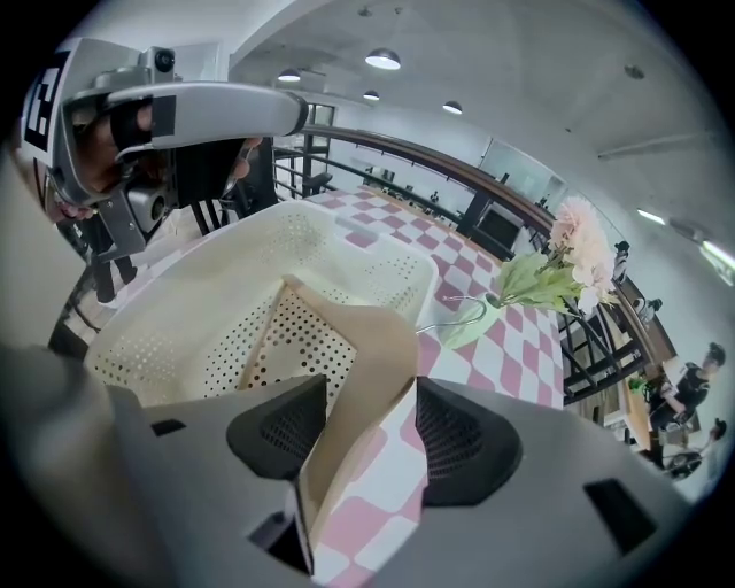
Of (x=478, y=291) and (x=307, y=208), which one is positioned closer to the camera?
(x=307, y=208)

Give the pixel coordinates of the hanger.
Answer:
[357,346]

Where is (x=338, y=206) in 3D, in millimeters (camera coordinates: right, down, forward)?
(-107, -308, 576)

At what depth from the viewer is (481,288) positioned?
17.32 inches

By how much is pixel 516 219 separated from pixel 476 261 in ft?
21.434

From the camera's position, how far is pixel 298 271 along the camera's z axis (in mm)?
324

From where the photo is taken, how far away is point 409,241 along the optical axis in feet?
1.670

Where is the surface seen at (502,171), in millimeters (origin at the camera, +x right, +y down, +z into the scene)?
(4353, -3939, 4124)

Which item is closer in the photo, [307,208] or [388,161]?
[307,208]

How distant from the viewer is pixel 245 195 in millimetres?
646

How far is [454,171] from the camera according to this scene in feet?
1.980

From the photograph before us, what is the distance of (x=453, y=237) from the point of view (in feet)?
1.964

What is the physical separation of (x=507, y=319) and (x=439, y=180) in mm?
6619

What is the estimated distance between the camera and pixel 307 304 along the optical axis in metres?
0.289

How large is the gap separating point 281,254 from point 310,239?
56 mm

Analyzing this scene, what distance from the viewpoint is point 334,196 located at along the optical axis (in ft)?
2.042

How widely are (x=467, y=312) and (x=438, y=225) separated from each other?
508mm
